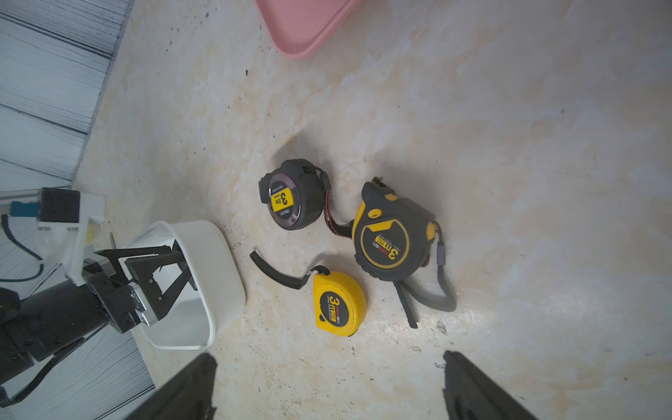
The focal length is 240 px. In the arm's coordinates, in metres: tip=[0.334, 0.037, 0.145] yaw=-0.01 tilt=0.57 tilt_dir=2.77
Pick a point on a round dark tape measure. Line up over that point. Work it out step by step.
Round dark tape measure: at (291, 200)
Where the gripper would land: (400, 264)
Error right in the picture: about -0.101 m
Error up in the picture: about 0.034 m
Picture right, in the arm's axes = (cos(yaw), sin(yaw)) = (cos(-0.01), sin(-0.01)) = (1.000, -0.010)
Picture up, in the arm's axes = (-sin(yaw), cos(yaw)) = (0.010, 1.000)
Move = error right * picture right + error up * picture up = -0.101 * (1.000, -0.010) + 0.034 * (0.010, 1.000) = (-0.101, 0.035) m
New position = tip + move = (0.334, 0.037) + (-0.101, 0.035) = (0.233, 0.072) m
Distance to move = sqrt((-0.101)^2 + 0.035^2) = 0.107 m
Already lined up (within 0.02 m)? 0.107 >= 0.02, so no
